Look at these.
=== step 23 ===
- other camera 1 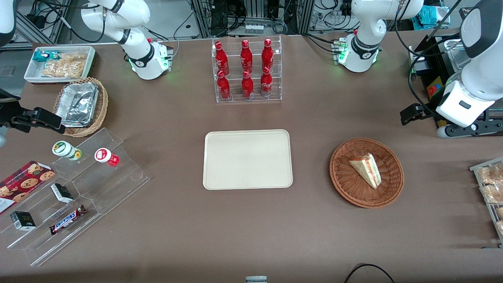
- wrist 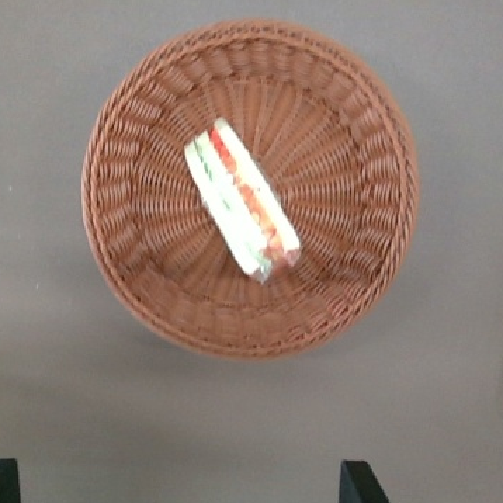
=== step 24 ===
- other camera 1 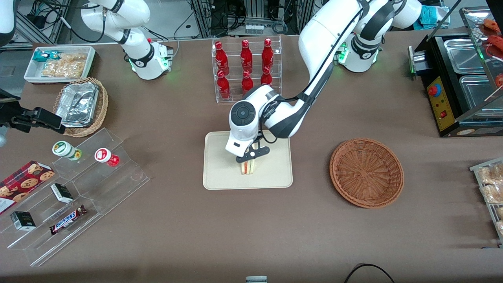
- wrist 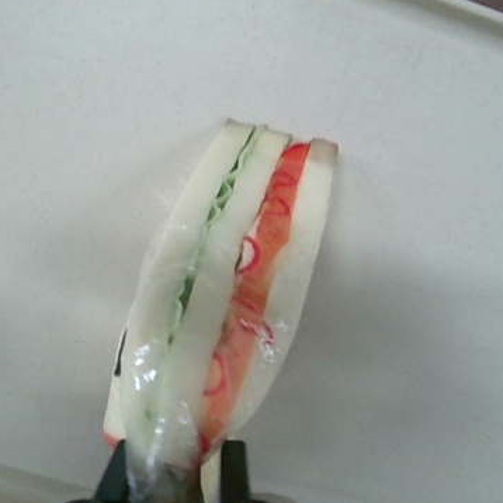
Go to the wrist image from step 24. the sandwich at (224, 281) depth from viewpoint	0.146 m
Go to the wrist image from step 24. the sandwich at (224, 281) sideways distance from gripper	0.012 m to the right
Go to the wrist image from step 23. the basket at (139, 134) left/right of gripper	Left
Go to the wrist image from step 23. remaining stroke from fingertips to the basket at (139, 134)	0.362 m
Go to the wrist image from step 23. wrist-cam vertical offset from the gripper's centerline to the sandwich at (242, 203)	0.078 m up
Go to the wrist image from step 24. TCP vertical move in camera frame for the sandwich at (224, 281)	Up
